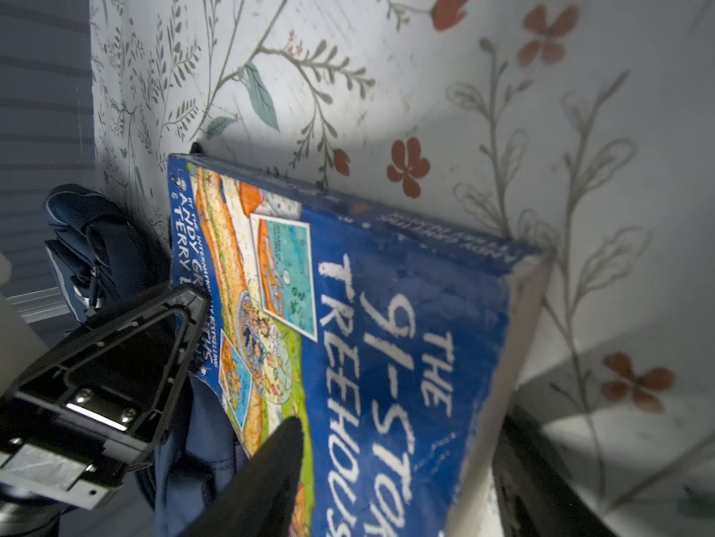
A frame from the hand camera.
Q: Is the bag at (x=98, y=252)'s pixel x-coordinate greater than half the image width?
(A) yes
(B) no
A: B
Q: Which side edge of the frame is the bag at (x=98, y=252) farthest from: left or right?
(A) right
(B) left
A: A
